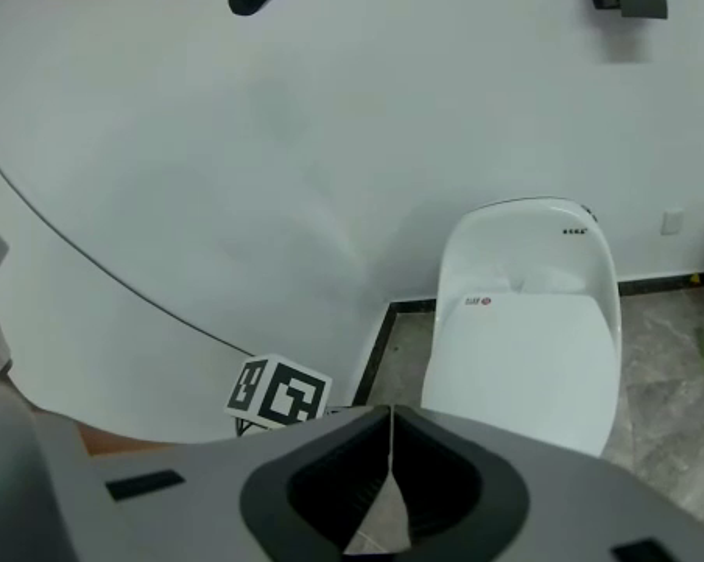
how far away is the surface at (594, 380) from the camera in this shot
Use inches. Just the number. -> 9.9
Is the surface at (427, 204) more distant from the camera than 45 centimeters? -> Yes
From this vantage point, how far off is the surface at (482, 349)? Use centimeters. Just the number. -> 41.7
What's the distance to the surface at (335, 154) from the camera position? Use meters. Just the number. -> 0.777
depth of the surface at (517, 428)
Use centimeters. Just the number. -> 28.6
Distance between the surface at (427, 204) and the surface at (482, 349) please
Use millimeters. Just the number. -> 542
